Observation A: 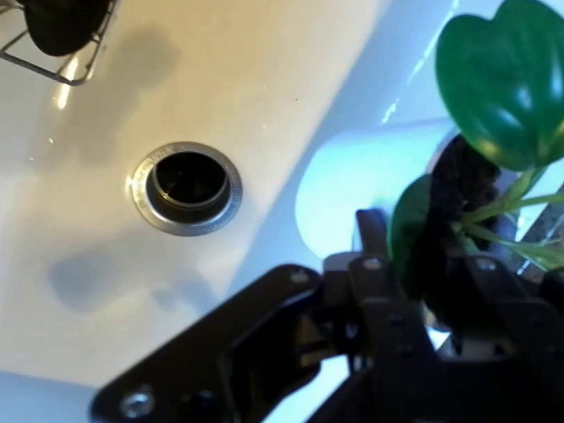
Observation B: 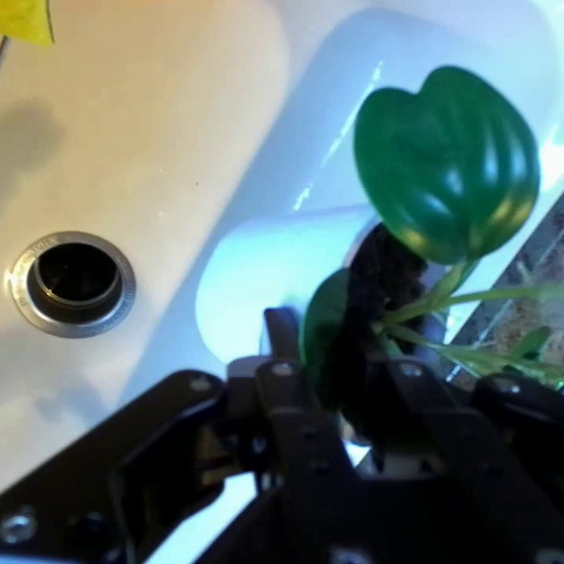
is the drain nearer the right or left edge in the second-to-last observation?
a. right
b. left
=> b
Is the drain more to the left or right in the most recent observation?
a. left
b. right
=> a
